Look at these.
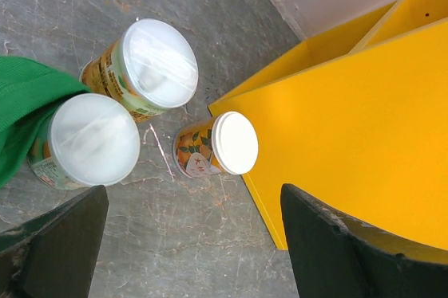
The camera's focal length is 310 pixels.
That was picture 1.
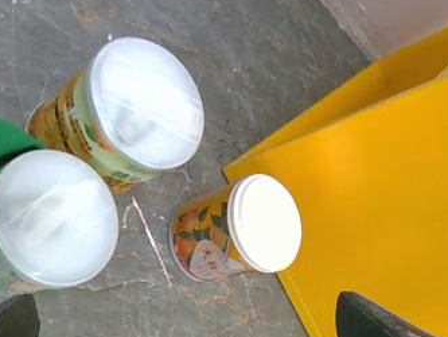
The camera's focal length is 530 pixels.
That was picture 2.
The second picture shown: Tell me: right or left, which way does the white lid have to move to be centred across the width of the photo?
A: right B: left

A

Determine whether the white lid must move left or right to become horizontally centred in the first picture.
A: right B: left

A

